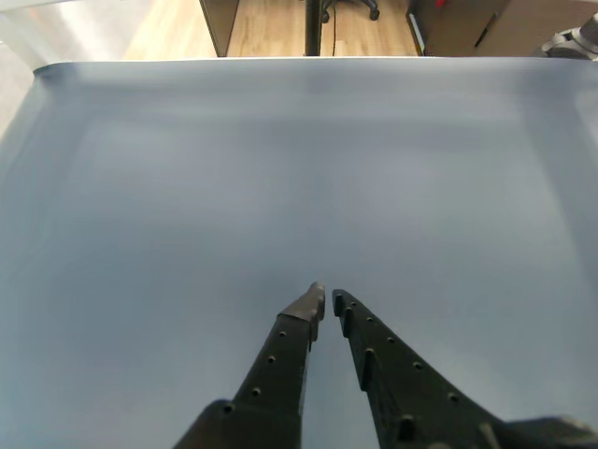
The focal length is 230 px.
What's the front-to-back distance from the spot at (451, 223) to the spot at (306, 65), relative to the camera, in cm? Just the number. 6.0
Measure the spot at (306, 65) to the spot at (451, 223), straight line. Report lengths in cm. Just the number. 20.3
